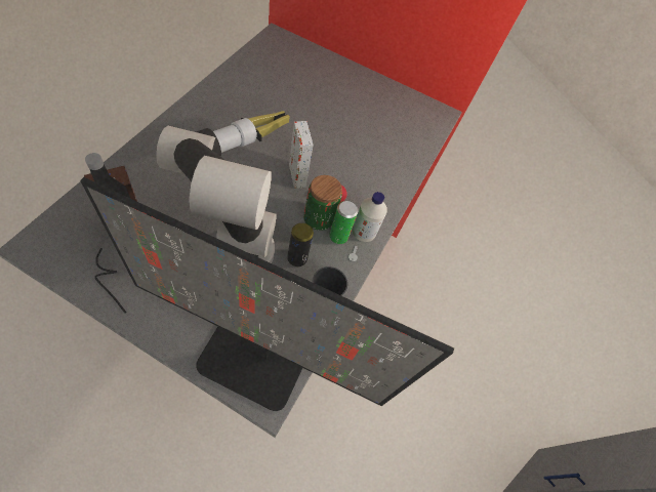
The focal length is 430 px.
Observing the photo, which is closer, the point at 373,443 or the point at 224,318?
the point at 224,318

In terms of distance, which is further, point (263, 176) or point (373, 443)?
point (373, 443)

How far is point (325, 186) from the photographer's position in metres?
1.087

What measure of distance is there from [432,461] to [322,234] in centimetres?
111.8

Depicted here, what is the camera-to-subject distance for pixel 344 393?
179.3 centimetres

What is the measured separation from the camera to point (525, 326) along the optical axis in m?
2.093

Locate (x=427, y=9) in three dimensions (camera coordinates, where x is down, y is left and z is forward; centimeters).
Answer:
(-73.2, -30.8, 133.9)

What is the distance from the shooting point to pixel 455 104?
1528mm

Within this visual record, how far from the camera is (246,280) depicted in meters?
0.639

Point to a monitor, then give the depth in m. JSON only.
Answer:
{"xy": [262, 312], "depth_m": 0.714}

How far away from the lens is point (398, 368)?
0.667 m

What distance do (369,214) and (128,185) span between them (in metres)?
0.585

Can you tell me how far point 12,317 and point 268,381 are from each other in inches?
55.88

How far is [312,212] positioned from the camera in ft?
3.685

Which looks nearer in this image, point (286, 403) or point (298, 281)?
point (298, 281)

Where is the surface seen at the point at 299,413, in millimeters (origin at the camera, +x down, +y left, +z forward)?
(676, 115, 1722)

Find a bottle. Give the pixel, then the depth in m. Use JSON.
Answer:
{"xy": [369, 217], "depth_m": 1.094}

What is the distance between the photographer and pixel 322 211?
110.3 cm

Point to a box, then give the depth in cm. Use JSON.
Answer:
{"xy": [300, 154], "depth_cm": 112.5}

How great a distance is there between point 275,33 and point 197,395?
144.2 centimetres
